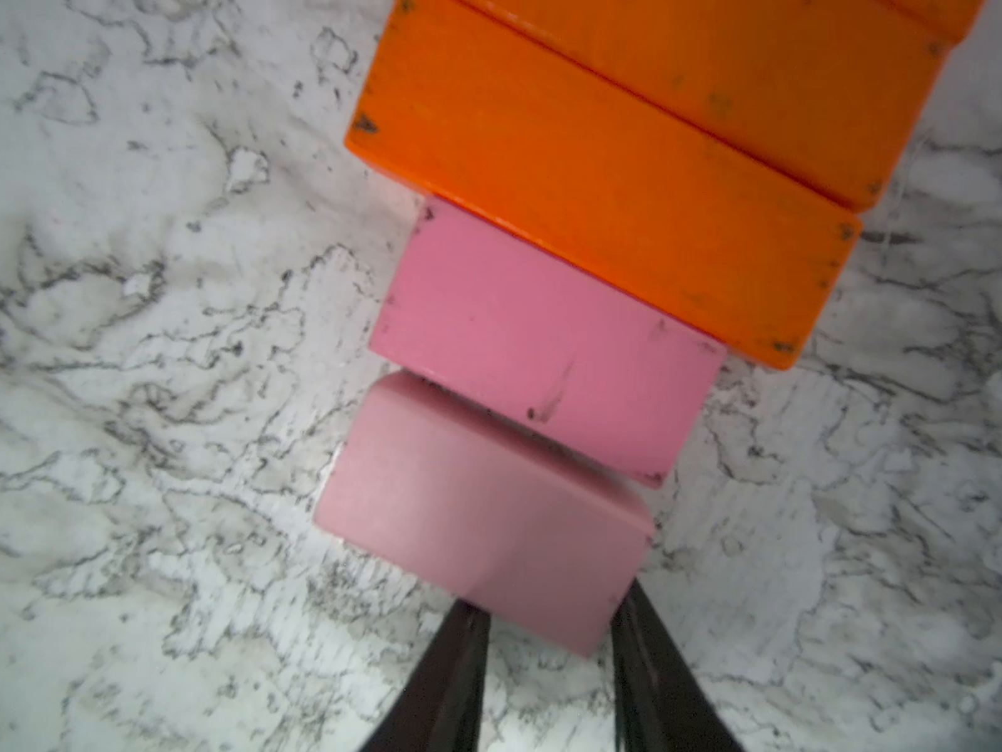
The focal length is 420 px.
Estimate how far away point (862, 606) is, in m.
0.097
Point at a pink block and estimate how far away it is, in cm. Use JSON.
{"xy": [498, 319], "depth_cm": 7.6}
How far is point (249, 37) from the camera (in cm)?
8.5
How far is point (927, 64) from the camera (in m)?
0.072
